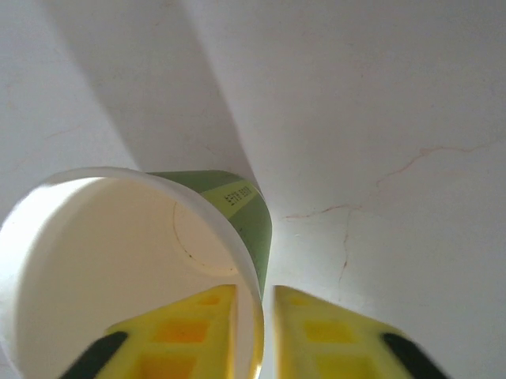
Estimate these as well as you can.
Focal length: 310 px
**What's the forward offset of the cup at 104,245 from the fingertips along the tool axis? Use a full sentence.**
In the gripper's forward direction, the gap from the tips to the cup at 104,245 measures 38 mm.

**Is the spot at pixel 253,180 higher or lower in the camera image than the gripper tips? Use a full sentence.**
The spot at pixel 253,180 is higher in the camera image.

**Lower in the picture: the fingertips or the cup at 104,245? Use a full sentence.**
In the picture, the fingertips appear lower than the cup at 104,245.

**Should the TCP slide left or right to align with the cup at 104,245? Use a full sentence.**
Aligning the TCP with the cup at 104,245 requires a shift to the left.

